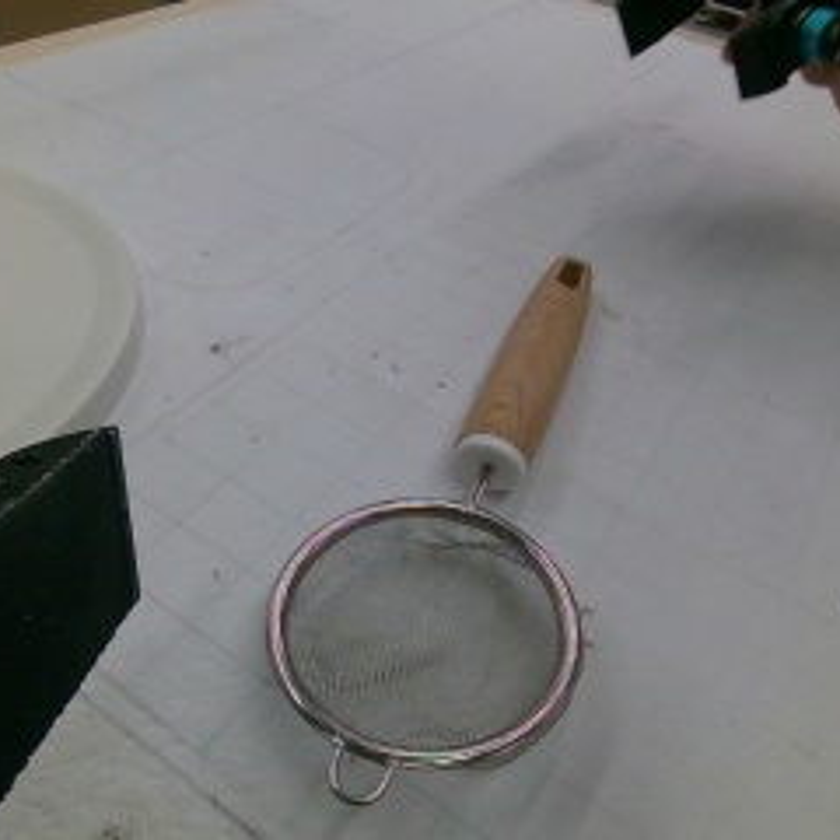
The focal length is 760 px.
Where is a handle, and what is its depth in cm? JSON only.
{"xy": [519, 393], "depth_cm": 22.7}
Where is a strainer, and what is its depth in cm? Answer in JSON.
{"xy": [421, 638], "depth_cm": 18.4}
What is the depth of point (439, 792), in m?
0.158
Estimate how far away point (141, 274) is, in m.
0.278
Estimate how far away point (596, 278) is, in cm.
31.6
